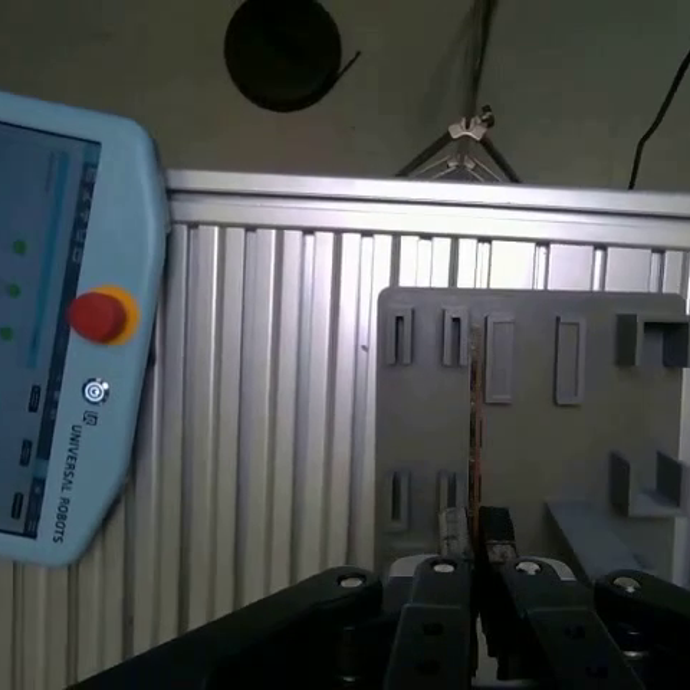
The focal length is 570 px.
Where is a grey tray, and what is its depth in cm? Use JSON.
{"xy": [539, 431], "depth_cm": 38.4}
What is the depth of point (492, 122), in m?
0.868
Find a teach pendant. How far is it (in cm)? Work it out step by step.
Position in the image: (36, 331)
Edge pixels: (66, 107), (66, 564)
Apparent size = 564 - 107 = 457 px
Actual size ≈ 29.1 cm
Distance = focal length · actual size / apparent size = 570 · 29.1 / 457 = 36.3 cm
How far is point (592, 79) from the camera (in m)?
1.182
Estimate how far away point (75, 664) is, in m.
0.406
